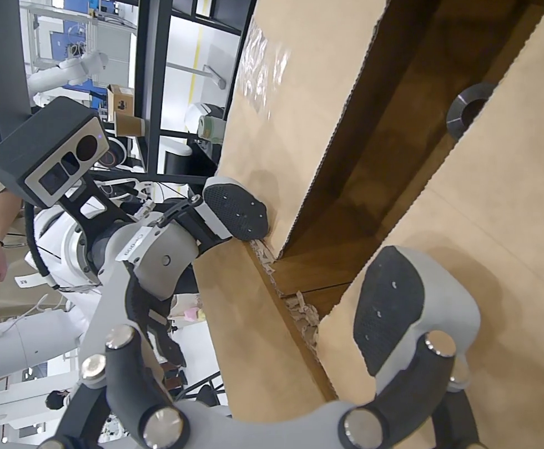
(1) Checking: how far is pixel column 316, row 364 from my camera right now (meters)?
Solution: About 0.162 meters.
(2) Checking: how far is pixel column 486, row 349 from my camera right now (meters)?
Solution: About 0.088 meters.
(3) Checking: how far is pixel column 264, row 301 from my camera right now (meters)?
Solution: About 0.197 meters.
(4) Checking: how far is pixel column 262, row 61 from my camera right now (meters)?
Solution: About 0.194 meters.
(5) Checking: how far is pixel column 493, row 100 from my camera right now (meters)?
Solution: About 0.082 meters.
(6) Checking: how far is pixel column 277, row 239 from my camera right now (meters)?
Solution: About 0.214 meters.
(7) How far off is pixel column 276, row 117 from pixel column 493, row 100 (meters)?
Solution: Straight line: 0.133 meters.
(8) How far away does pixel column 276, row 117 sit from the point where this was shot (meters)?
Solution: About 0.189 meters from the camera.
